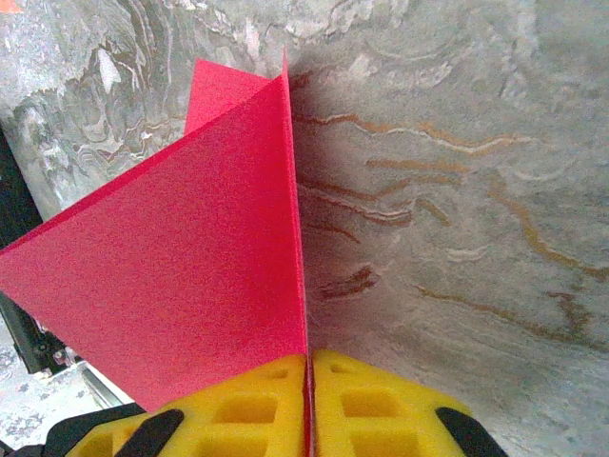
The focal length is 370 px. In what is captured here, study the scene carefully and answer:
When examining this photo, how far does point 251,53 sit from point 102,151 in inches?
5.80

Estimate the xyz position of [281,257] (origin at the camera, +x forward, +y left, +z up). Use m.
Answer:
(0.098, 0.007, -0.008)

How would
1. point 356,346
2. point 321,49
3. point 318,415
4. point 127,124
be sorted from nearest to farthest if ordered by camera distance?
1. point 318,415
2. point 321,49
3. point 356,346
4. point 127,124

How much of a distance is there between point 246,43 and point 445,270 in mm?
78

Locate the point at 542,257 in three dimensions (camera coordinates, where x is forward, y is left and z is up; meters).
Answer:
(0.067, -0.043, -0.005)

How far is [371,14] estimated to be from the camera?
74 mm

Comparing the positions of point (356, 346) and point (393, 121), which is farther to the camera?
point (356, 346)

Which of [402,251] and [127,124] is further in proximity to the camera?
[127,124]

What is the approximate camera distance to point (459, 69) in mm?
66

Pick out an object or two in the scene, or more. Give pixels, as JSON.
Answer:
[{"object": "paper plane", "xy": [191, 287]}]

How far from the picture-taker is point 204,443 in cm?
5.8

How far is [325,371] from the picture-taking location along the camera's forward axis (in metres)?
0.078

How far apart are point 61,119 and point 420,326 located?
0.261 m

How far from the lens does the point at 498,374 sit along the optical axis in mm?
81

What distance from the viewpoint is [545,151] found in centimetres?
6.1

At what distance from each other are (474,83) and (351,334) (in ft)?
0.245

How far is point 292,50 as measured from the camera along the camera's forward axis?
3.57 inches

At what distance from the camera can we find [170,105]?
0.458ft
